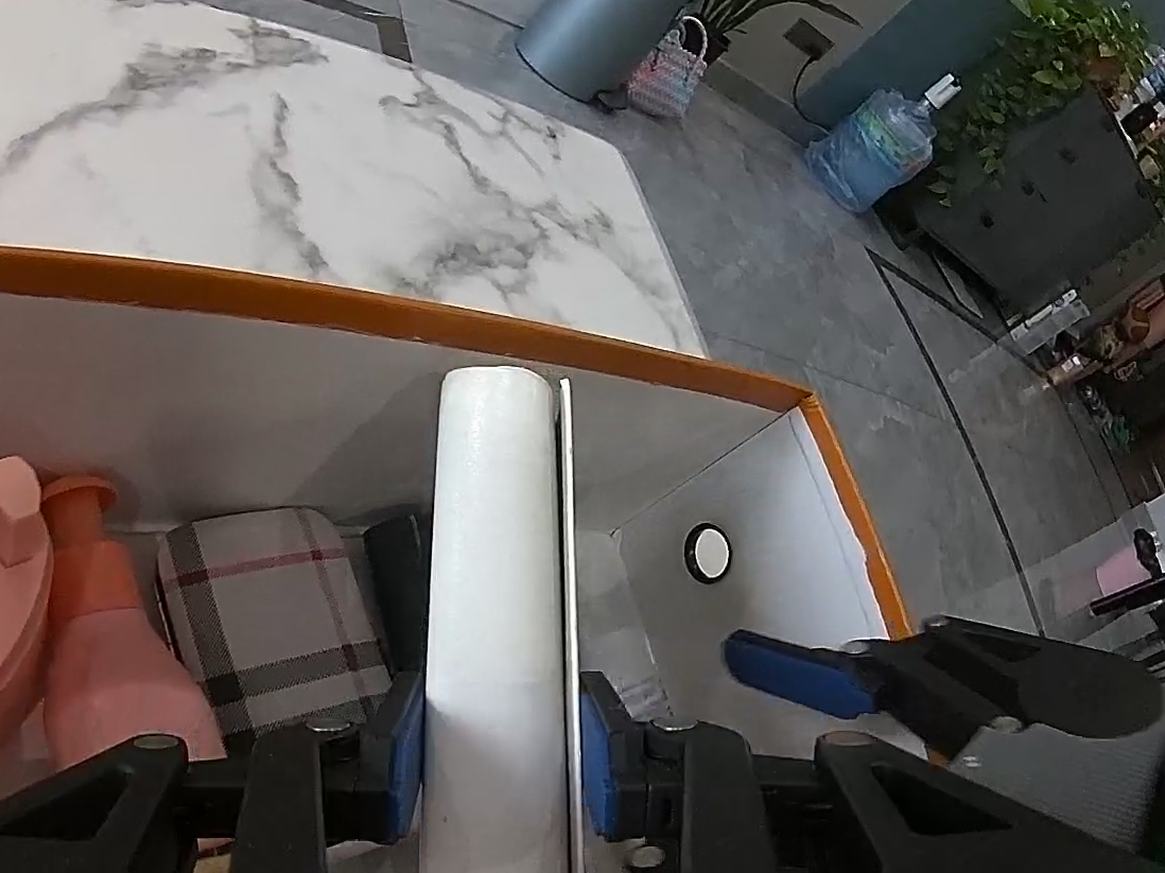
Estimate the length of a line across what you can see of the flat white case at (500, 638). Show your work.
Real size ≈ 2.9 cm
Edges: (428, 638), (575, 638)
Size in pixels = 575 - 428 = 147 px
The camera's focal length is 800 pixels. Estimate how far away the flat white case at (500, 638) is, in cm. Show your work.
Distance from the camera = focal length · real size / size in pixels = 800 · 2.9 / 147 = 15.8 cm
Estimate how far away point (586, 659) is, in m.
0.304
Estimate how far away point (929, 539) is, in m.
1.513
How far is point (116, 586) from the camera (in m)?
0.184
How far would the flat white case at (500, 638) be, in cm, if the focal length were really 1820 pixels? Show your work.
Distance from the camera = focal length · real size / size in pixels = 1820 · 2.9 / 147 = 35.9 cm
